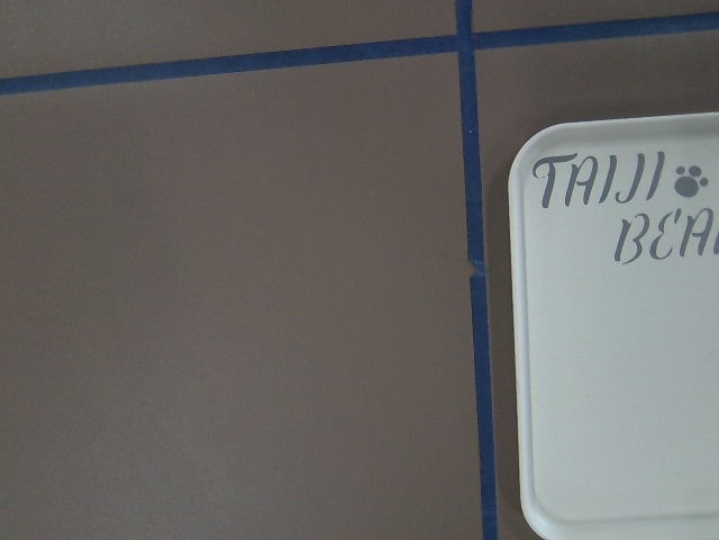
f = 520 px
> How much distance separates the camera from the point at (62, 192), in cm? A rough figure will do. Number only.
34
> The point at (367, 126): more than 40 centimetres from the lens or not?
No.
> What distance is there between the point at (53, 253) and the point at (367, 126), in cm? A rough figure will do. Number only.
22
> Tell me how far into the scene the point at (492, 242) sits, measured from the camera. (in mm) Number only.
325
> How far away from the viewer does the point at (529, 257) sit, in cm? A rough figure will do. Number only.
32
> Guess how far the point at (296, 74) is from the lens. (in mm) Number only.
319
